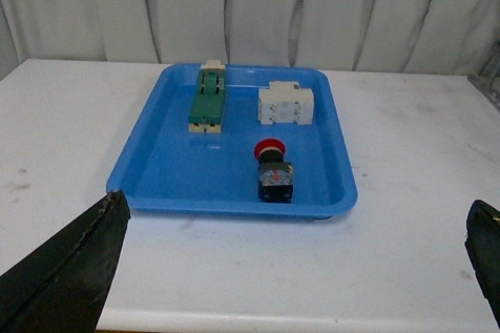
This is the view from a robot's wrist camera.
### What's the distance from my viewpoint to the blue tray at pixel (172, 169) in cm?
50.8 cm, roughly.

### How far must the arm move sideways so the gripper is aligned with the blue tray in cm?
10.5 cm to the left, more or less.

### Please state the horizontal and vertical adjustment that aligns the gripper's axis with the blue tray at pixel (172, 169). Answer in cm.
Move 10.5 cm to the left and 25.0 cm down.

